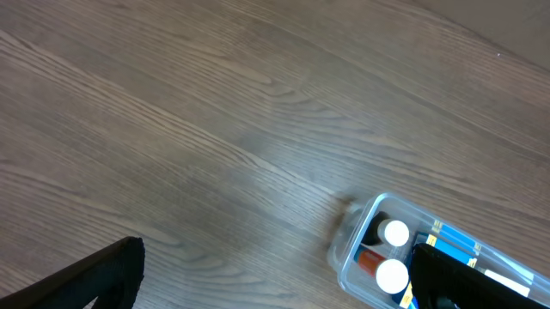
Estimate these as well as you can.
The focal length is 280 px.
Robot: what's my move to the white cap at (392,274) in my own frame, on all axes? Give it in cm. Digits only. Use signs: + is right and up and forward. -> (+12.2, -16.8, +13.6)
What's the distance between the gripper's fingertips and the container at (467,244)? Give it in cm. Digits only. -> 37.1
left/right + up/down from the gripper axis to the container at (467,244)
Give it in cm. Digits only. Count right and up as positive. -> (+24.8, -18.9)
